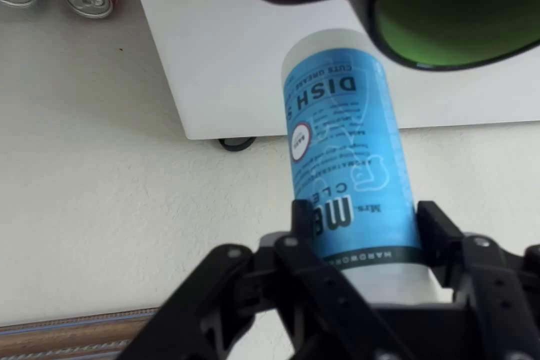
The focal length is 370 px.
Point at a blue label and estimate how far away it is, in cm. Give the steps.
Pixel: (346, 151)
Edge pixels: (292, 170), (402, 150)
Size in the image = sqrt((402 - 292)^2 + (170 - 150)^2) = 112 px
True size: about 5.2 cm
Depth = focal length * true size / size in the image = 370 * 5.2 / 112 = 17.2 cm
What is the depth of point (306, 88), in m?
0.18
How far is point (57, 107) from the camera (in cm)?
42.1
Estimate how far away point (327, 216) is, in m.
0.15
